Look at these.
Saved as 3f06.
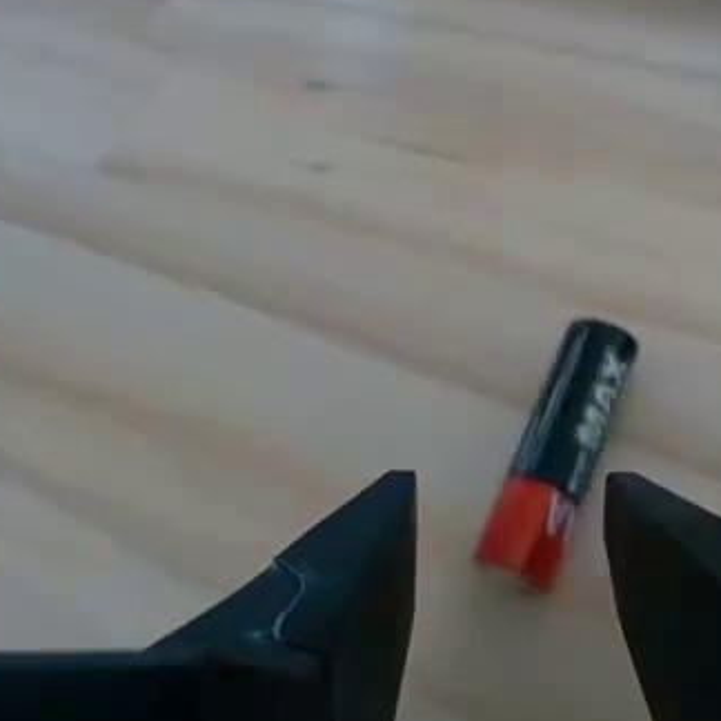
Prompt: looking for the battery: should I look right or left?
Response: right

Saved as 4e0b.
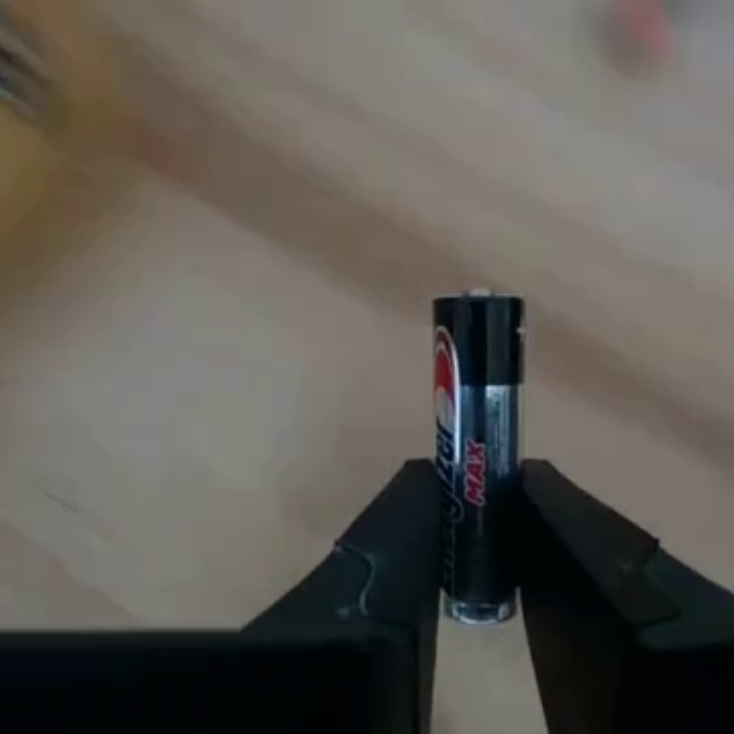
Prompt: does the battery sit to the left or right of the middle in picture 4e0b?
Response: right

